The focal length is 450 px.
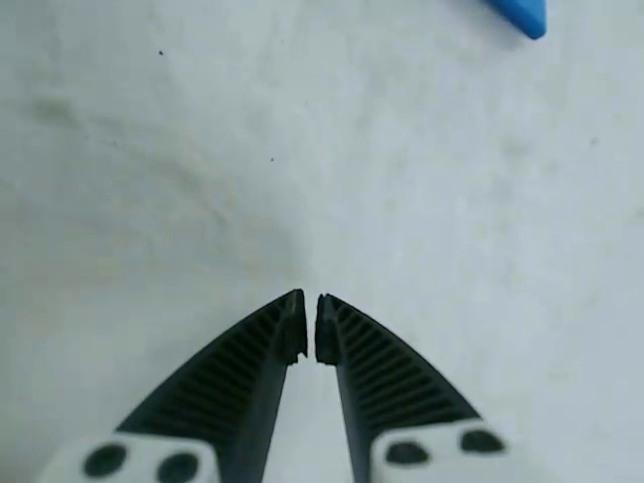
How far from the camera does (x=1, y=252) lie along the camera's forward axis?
0.132 meters

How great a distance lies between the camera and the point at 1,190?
0.127 m

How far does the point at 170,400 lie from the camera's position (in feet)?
0.293

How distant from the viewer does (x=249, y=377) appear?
0.096 meters
